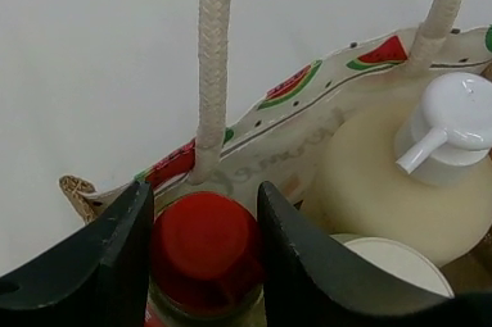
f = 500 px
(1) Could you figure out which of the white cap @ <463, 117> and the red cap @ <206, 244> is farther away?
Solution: white cap
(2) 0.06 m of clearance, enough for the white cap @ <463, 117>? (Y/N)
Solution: Y.
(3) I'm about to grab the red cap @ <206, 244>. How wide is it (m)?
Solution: 0.027
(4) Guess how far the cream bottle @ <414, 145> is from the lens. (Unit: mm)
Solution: 170
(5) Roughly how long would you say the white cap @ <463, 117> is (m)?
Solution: 0.043
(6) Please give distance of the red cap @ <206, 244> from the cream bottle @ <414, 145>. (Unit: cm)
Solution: 9.0
